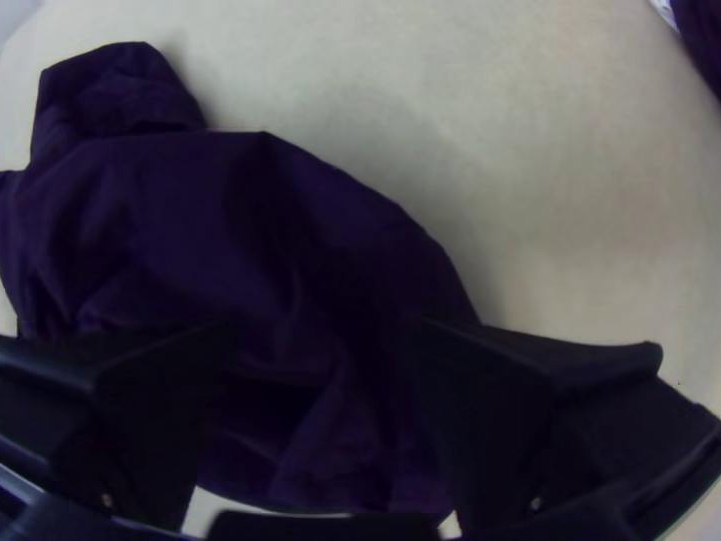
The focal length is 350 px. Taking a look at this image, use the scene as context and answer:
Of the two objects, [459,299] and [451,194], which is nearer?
[459,299]

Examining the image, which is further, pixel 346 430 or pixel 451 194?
pixel 451 194

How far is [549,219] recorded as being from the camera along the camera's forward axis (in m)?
0.162

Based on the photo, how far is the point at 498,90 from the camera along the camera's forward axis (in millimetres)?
156

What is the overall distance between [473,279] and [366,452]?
0.102 m

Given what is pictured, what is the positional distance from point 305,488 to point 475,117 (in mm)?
209

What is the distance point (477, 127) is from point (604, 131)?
0.079 m

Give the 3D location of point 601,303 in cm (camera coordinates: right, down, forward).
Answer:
(13.8, 2.3, 16.1)

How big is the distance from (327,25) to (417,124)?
84 mm

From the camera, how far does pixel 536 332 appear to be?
0.171 meters

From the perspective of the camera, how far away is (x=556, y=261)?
16.4 centimetres

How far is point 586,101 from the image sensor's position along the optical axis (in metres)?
0.146

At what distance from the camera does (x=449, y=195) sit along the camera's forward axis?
17.1 cm

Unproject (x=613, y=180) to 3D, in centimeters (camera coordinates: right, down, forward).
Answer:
(14.4, -4.4, 15.0)

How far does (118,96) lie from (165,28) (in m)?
0.085

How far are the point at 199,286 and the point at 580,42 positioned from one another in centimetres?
24.2

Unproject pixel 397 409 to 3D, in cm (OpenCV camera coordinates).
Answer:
(1.8, 6.4, 15.0)

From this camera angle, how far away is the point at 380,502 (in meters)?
0.155

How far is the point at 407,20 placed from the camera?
15.8cm

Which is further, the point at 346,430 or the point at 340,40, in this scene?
the point at 340,40

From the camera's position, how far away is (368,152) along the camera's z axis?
0.175 meters
